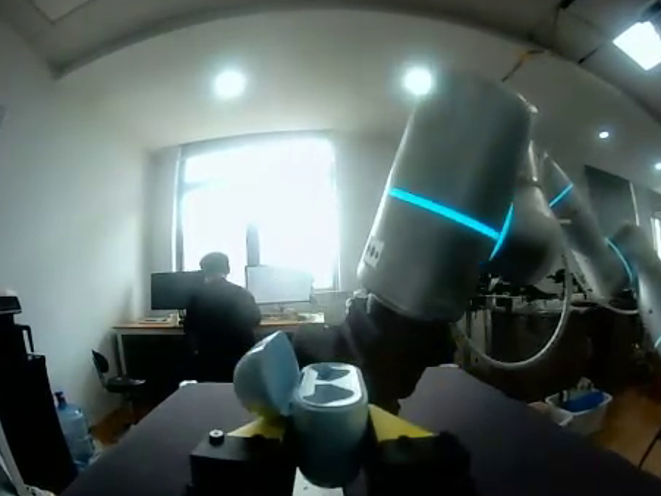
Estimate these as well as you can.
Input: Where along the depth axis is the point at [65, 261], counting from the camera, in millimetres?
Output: 1557 millimetres
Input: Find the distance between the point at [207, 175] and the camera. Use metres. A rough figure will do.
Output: 2.91 metres
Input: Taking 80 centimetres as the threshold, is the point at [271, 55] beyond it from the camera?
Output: yes
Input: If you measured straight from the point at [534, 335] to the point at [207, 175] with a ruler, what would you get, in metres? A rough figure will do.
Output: 3.09 metres
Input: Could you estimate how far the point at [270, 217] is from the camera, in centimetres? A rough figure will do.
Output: 291 centimetres
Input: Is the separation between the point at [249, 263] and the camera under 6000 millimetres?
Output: yes
